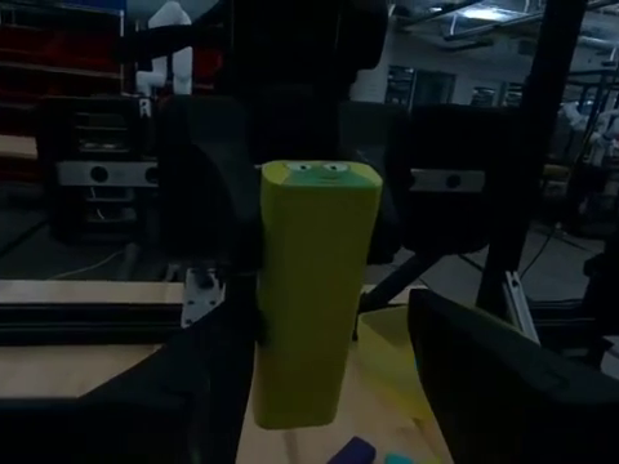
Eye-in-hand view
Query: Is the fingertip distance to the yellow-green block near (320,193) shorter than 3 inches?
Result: Yes
